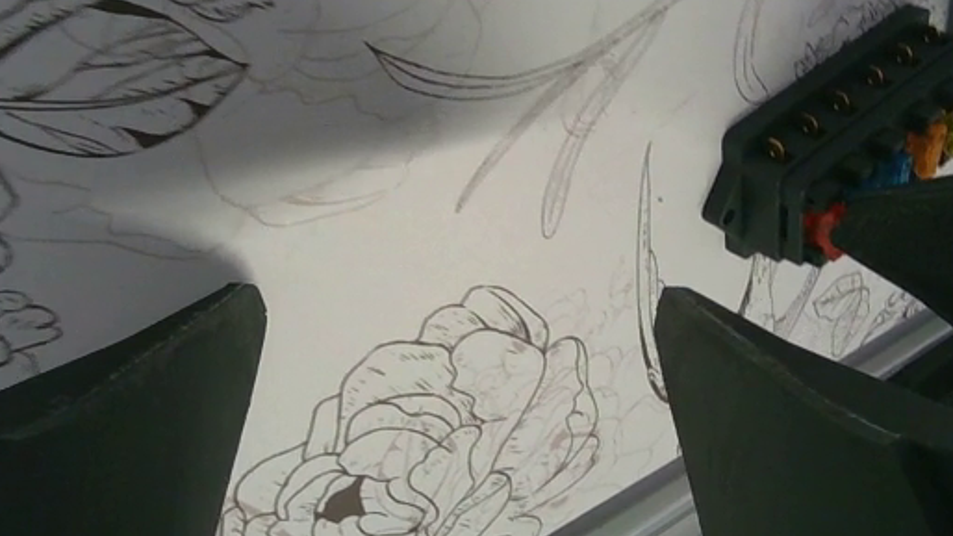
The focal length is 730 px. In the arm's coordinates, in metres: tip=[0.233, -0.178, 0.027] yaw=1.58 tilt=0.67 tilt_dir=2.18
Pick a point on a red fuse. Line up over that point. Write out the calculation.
Red fuse: at (818, 223)
Where the gripper would land: (378, 247)
Offset right in the image ≈ 0.127 m
Offset up in the image ≈ -0.018 m (measured parallel to the ground, though from here the point appears above the landing spot)
Image right, in the arm's axes = (cos(yaw), sin(yaw)) = (cos(1.58), sin(1.58)) = (-0.009, 1.000)
Image up, in the arm's axes = (-sin(yaw), cos(yaw)) = (-1.000, -0.009)
Move = offset right · image right + offset up · image up = 0.127 · (-0.009, 1.000) + (-0.018) · (-1.000, -0.009) = (0.017, 0.127) m
Target = tip + move = (0.233, -0.178) + (0.017, 0.127) = (0.250, -0.051) m
Distance to move = √(0.017² + 0.127²) = 0.128 m
Lined up before the move (within 0.02 m)? 0.128 ≥ 0.02, so no
